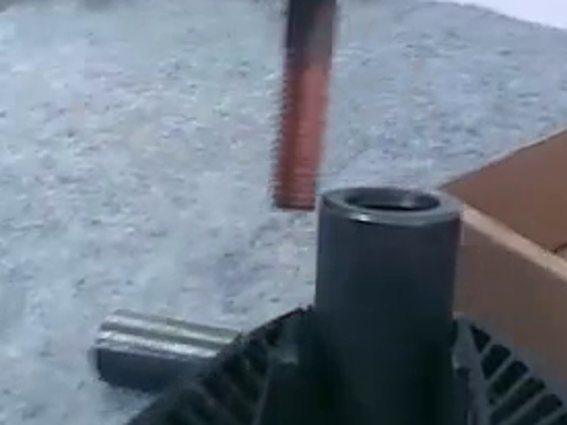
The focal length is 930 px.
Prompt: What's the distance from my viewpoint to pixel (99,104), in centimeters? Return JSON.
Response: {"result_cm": 37.4}

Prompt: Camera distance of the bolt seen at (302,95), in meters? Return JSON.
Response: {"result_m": 0.164}

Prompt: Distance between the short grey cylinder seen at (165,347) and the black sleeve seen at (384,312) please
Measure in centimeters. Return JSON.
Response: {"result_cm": 11.1}

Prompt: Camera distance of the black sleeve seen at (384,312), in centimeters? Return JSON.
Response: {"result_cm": 11.7}

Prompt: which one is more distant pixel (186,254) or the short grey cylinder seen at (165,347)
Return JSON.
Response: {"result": "pixel (186,254)"}

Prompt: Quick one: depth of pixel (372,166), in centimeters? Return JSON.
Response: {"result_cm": 32.2}

